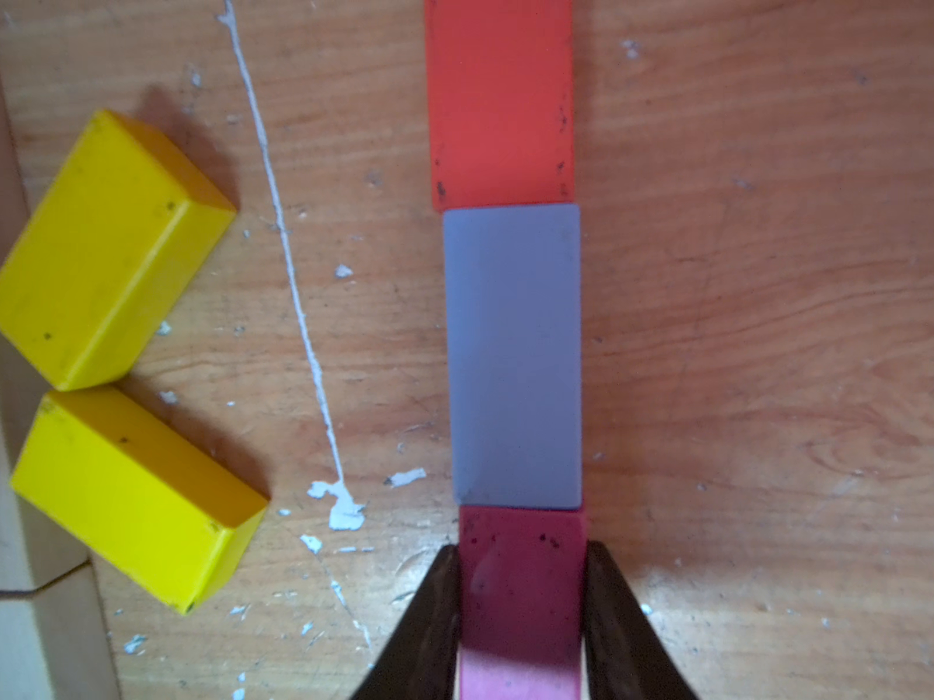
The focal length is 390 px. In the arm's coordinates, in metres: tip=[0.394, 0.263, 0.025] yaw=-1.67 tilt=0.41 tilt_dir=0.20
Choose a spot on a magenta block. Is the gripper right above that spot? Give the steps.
Magenta block: pixel (520, 606)
Spot straight below the gripper: (526, 564)
Offset right in the picture ≈ 0.001 m
Offset up in the picture ≈ -0.001 m
Picture right, in the arm's axes = (cos(yaw), sin(yaw)) = (cos(-1.67), sin(-1.67)) = (-0.099, -0.995)
Picture up, in the arm's axes = (-sin(yaw), cos(yaw)) = (0.995, -0.099)
Move = offset right × picture right + offset up × picture up = 0.001 × (-0.099, -0.995) + (-0.001) × (0.995, -0.099) = (-0.001, -0.001) m
Goal = tip + move = (0.394, 0.263) + (-0.001, -0.001) = (0.393, 0.262) m
Length of the move = √((-0.001)² + (-0.001)²) = 0.001 m
Lined up (within 0.02 m)? 0.001 < 0.02, so yes
